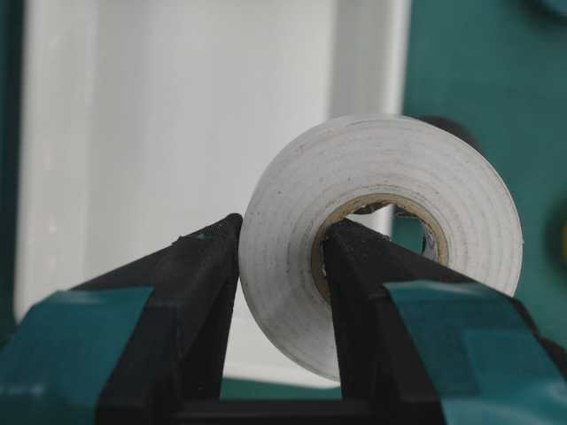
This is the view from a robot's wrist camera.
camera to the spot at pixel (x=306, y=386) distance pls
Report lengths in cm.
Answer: 39.0 centimeters.
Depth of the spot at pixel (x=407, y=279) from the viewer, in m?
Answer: 0.099 meters.
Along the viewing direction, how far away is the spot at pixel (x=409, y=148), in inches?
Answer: 5.4 inches.
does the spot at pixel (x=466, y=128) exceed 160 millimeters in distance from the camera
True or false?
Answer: True.
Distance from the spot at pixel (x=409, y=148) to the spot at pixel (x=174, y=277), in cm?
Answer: 6.5 centimeters.
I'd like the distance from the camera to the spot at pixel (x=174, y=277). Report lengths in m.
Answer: 0.108 meters.
